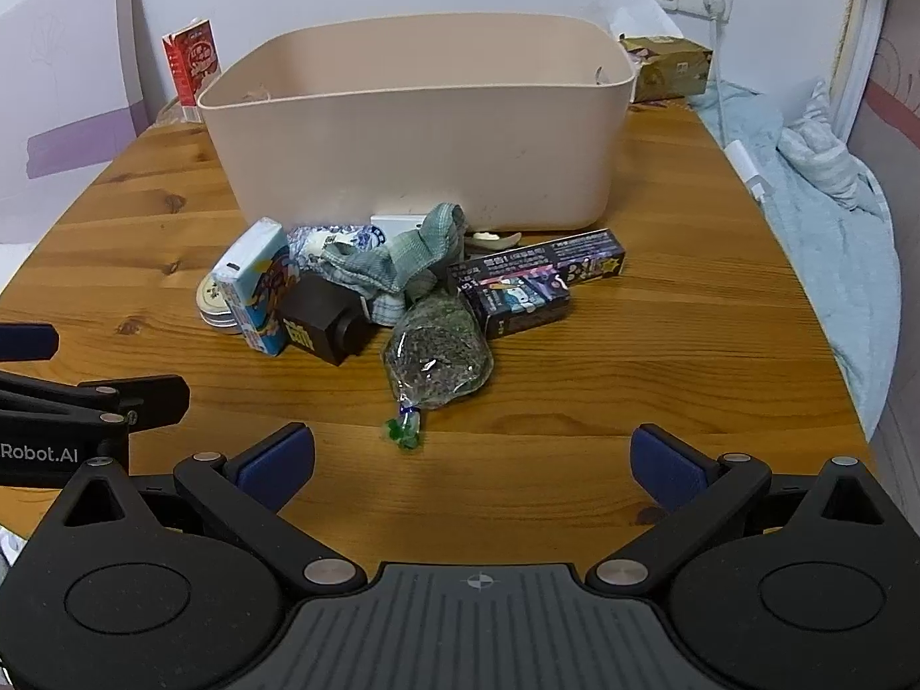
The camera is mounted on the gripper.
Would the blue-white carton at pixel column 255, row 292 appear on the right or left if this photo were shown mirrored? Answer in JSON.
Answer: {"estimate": "right"}
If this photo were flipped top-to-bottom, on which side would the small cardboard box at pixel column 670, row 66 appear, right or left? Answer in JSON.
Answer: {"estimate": "right"}
